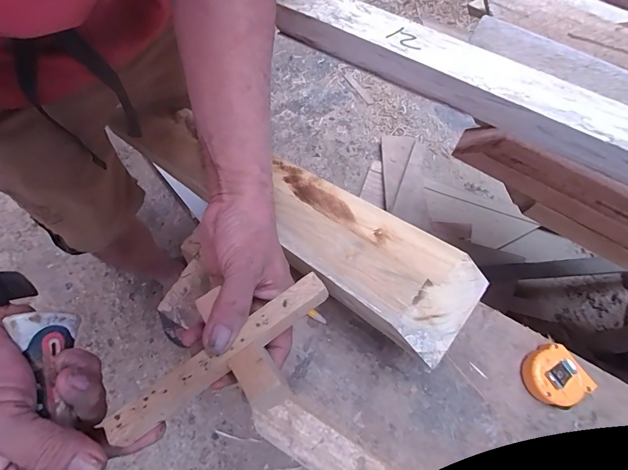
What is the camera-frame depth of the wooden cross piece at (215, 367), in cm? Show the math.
Opposite edges: (107, 440), (321, 282)
True size across the view ~ 18.7 cm
Size in pixels = sqrt((321 - 107)**2 + (440 - 282)**2) = 266 px
Focal length ~ 350 px
Depth = focal length * true size / size in pixels = 350 * 18.7 / 266 = 24.6 cm
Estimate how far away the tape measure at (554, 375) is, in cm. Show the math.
Opposite edges: (531, 351), (575, 404)
True size across the view ~ 7.7 cm
Size in pixels = sqrt((575 - 531)**2 + (404 - 351)**2) = 69 px
Depth = focal length * true size / size in pixels = 350 * 7.7 / 69 = 39.1 cm
